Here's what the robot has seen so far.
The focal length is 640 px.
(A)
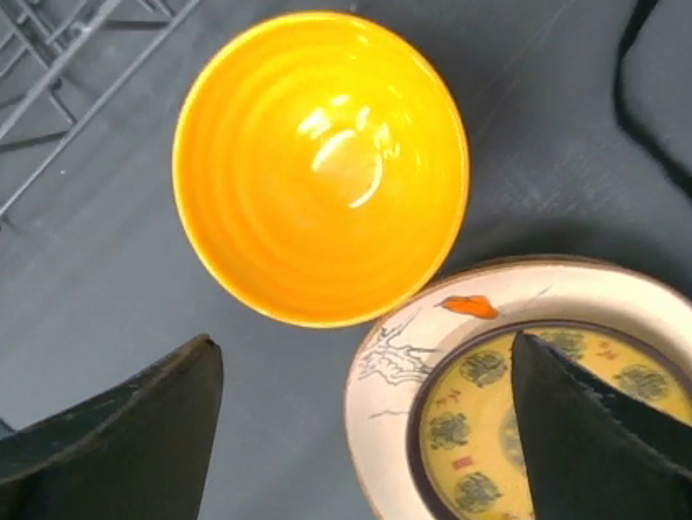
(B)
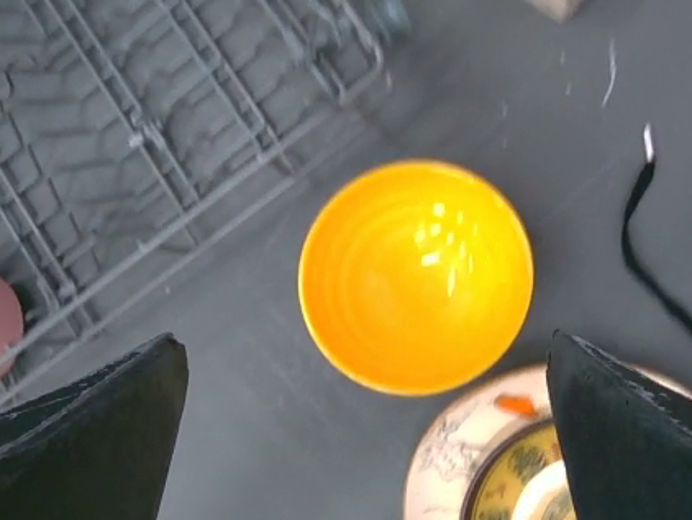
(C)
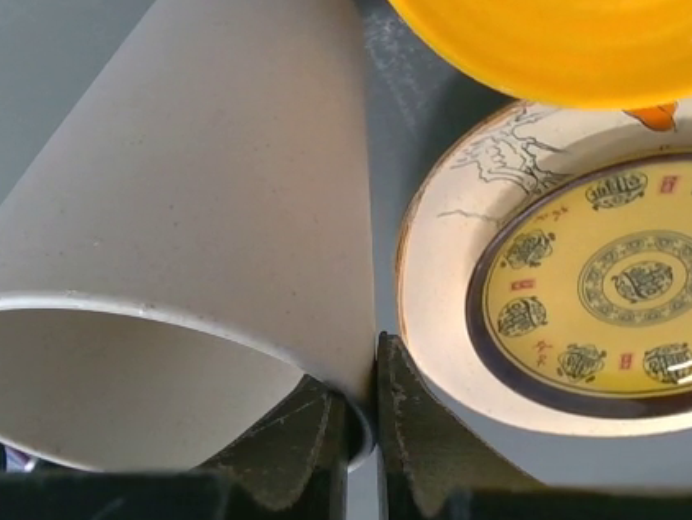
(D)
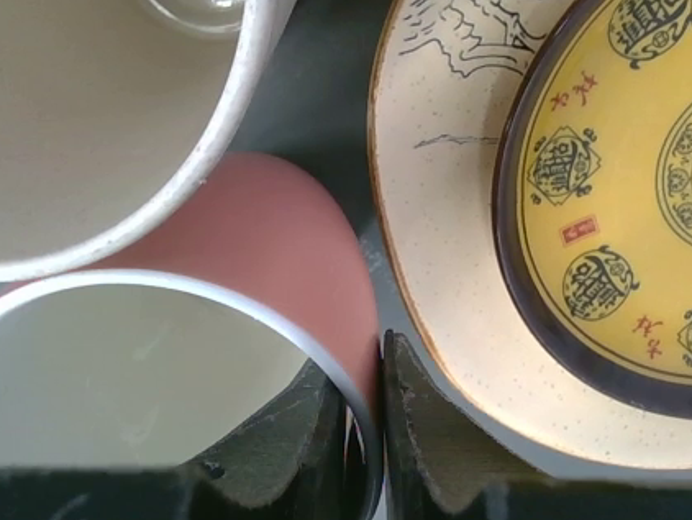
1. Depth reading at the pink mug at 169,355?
roughly 7 inches
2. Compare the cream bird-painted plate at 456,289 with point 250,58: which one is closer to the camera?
point 250,58
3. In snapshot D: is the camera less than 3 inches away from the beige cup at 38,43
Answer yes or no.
no
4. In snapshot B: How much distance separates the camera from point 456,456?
roughly 15 inches
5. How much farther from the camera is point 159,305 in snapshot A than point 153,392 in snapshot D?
9 inches
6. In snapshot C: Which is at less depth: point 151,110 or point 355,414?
point 355,414
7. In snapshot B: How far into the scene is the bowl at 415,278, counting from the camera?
roughly 15 inches
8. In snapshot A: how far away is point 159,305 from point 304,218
roughly 6 inches
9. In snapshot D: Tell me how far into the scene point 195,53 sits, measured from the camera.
roughly 8 inches
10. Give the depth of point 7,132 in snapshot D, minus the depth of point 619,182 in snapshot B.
-11 inches
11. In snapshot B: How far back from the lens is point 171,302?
roughly 18 inches
